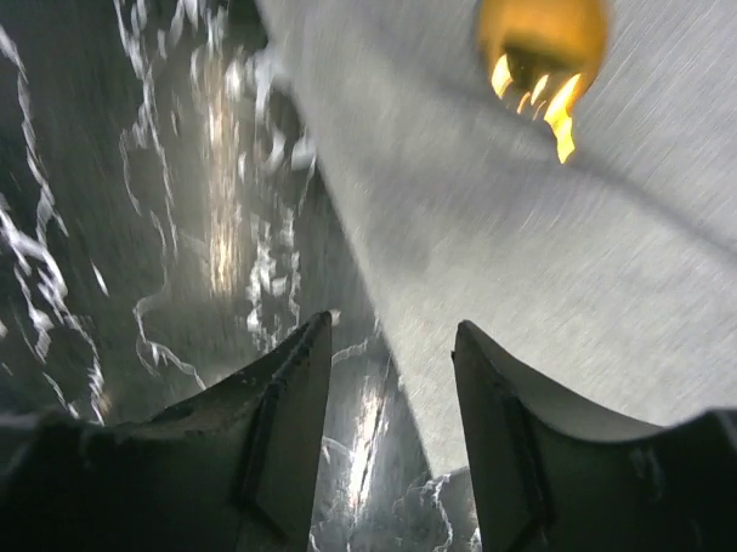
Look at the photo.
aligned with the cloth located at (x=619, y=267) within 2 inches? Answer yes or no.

no

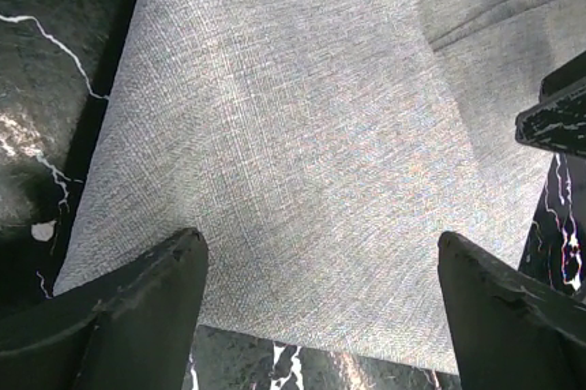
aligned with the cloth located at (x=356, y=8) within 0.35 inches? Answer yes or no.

no

